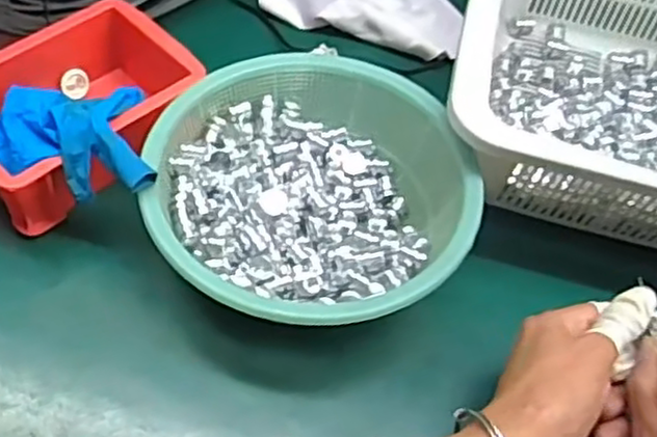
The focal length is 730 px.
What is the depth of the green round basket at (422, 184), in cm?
43.1
